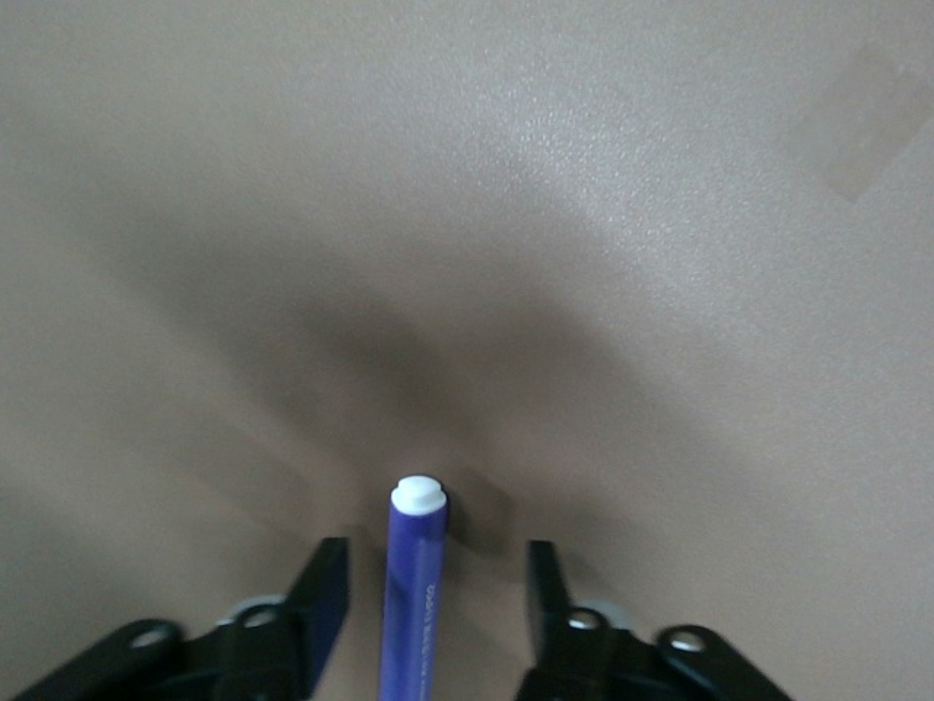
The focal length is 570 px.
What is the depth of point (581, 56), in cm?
13.2
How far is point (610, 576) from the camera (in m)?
0.162
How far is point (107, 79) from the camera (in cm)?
14.1
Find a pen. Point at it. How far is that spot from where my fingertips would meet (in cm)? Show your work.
Where the fingertips would meet: at (436, 570), depth ≈ 16.4 cm
Pen: at (412, 592), depth ≈ 15.1 cm
Ahead = object depth − fingertip depth = 15.1 − 16.4 = -1.3 cm
Right of the fingertips ≈ -0.6 cm
Down from the fingertips ≈ 0.1 cm
Straight-line distance = √(ahead² + right² + down²) = √((-1.3)² + (-0.6)² + 0.1²) = 1.4 cm
